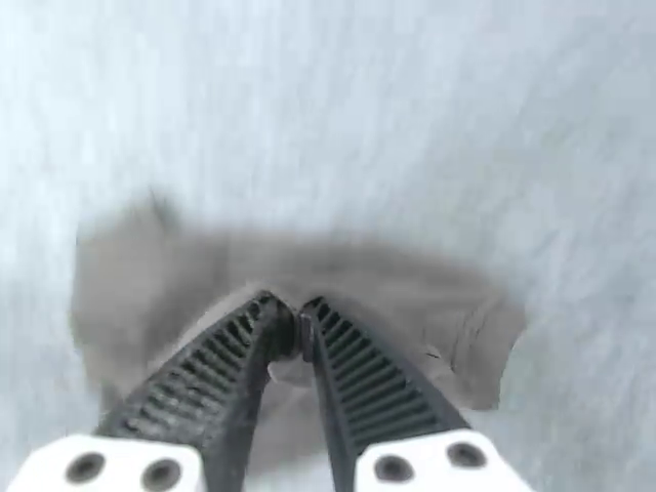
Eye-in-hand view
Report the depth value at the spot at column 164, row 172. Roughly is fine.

That's 311 millimetres.

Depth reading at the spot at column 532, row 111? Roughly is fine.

Somewhere near 290 millimetres.

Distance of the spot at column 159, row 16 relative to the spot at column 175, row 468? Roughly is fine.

It's about 319 millimetres.

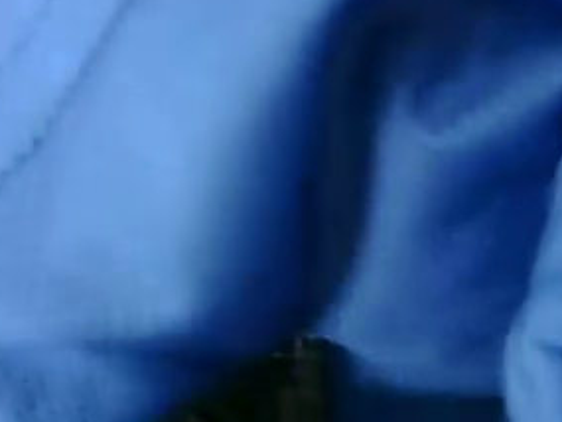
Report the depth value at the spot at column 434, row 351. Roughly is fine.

That's 109 millimetres.

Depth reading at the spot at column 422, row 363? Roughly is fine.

Somewhere near 111 millimetres.

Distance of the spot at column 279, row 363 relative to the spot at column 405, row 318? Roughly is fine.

It's about 19 millimetres.

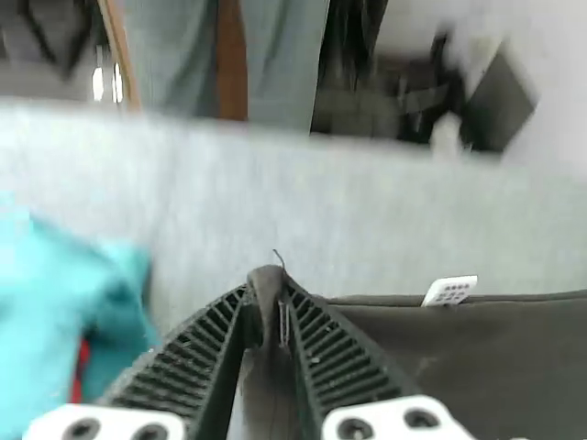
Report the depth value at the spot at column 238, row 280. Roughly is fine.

That's 346 millimetres.

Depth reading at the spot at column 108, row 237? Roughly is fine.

Somewhere near 356 millimetres.

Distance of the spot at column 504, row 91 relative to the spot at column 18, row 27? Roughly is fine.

It's about 1589 millimetres.

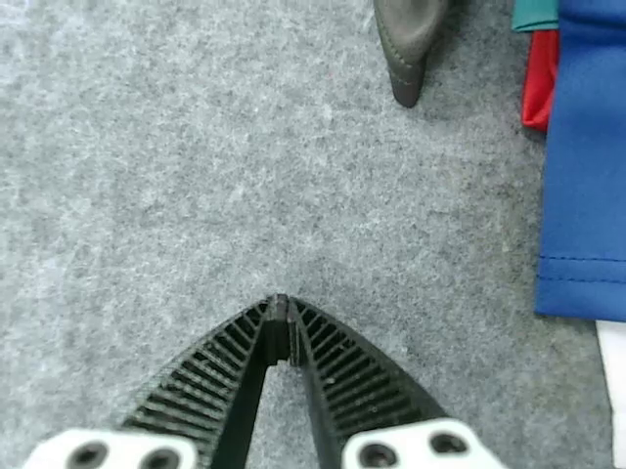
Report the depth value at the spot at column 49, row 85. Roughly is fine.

That's 147 millimetres.

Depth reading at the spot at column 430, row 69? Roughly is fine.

Somewhere near 143 millimetres.

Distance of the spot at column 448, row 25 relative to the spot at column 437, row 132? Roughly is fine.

It's about 36 millimetres.

